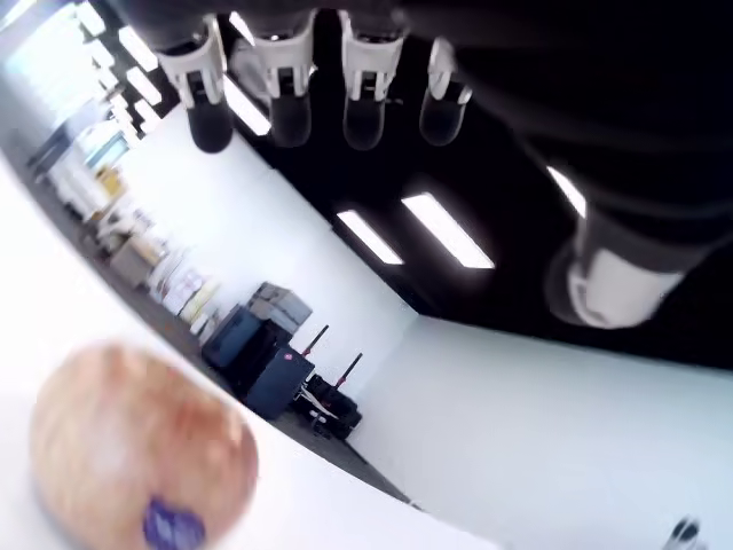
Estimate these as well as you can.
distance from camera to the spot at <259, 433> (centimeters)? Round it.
~51 centimeters
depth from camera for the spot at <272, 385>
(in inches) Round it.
~168 inches
